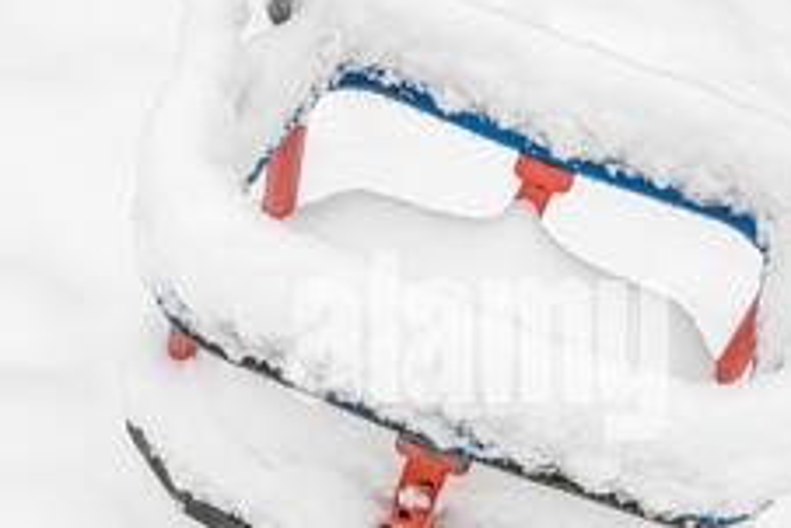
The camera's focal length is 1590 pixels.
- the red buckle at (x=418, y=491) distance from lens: 0.991m
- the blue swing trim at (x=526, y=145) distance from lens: 1.078m
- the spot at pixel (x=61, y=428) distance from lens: 1.280m
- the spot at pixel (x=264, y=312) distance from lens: 0.845m
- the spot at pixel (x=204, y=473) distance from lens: 0.999m
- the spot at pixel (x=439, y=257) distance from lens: 1.074m
